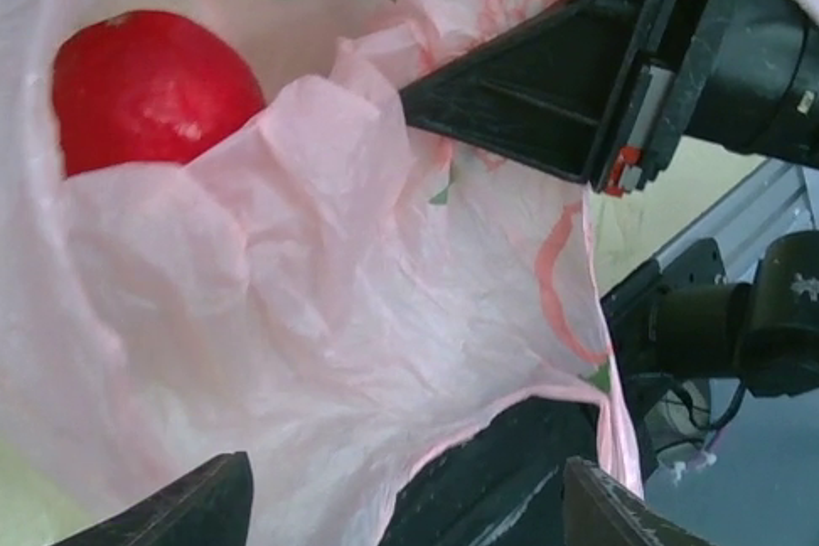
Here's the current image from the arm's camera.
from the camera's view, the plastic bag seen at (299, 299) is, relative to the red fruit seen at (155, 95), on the right.
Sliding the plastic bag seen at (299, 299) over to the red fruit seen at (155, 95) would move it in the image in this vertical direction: up.
